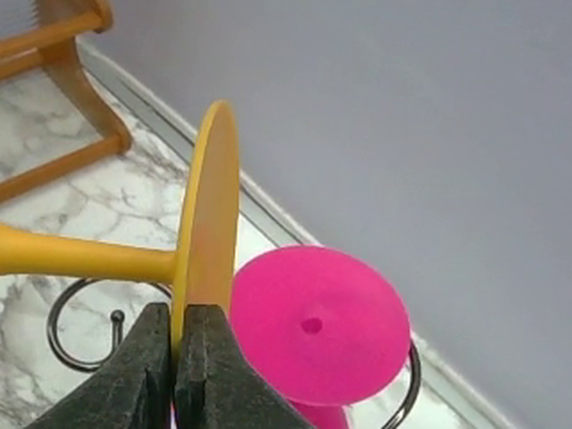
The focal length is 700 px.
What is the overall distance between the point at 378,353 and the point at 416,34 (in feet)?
1.14

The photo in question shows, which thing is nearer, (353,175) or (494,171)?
(494,171)

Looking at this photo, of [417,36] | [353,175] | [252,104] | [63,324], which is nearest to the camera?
[417,36]

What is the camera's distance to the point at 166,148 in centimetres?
79.7

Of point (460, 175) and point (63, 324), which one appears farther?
point (63, 324)

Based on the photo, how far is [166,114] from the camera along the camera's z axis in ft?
2.73

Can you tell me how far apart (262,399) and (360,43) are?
0.54m

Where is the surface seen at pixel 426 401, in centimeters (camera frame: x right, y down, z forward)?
(12.8, 17.3, 65.8)

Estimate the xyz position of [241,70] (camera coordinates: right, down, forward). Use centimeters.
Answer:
(-4.7, -14.7, 72.0)

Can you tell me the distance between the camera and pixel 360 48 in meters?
0.60

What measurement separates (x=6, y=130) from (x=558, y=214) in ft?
1.86

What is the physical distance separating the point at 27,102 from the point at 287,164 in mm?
319

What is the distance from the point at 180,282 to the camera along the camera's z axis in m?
0.14

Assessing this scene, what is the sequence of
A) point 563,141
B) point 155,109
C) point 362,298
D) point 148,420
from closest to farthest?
point 148,420, point 362,298, point 563,141, point 155,109

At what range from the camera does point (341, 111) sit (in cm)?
64.7

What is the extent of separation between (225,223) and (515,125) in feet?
1.33

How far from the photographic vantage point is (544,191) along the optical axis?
1.771 ft

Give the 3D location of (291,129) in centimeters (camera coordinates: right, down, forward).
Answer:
(0.4, -8.5, 70.7)

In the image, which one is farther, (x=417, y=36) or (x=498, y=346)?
(x=498, y=346)

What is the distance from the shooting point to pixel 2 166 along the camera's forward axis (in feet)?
2.39

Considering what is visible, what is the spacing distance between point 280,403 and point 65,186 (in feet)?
2.24

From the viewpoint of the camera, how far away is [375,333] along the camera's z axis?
280mm

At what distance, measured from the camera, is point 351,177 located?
677mm
